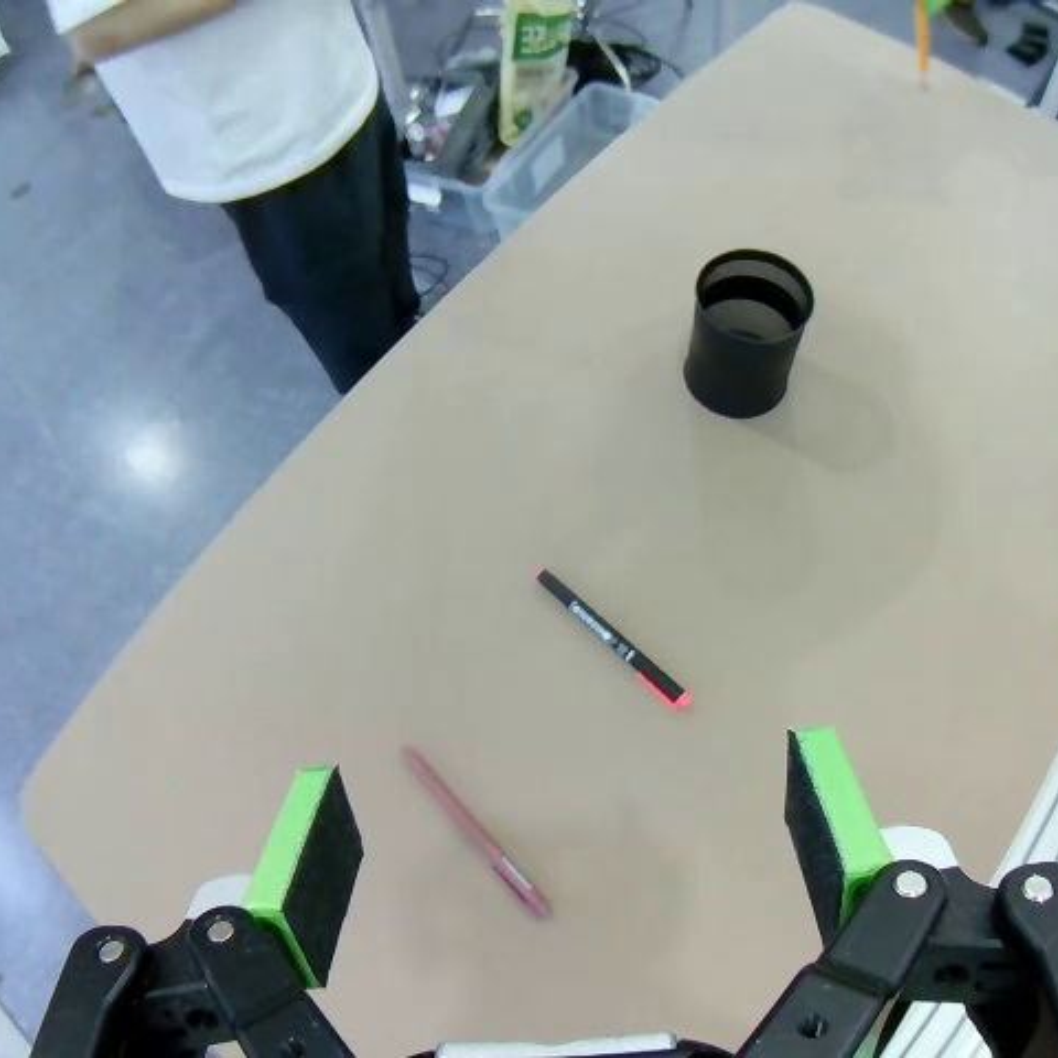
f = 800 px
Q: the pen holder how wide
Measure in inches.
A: 2.8 inches
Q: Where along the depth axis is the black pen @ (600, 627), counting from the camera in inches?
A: Somewhere near 20.9 inches.
